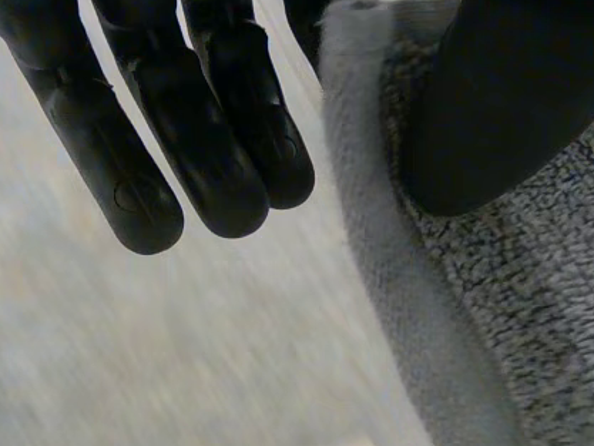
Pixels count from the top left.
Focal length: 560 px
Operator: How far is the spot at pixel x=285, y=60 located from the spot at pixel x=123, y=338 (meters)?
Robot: around 0.370m
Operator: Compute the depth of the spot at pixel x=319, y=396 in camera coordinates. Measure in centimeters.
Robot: around 64.5cm
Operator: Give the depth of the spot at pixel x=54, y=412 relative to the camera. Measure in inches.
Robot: around 23.6in
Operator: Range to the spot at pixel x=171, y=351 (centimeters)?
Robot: around 62.2cm
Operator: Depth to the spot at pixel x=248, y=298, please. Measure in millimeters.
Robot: around 640mm
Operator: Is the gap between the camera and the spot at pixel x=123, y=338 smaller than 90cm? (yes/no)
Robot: yes
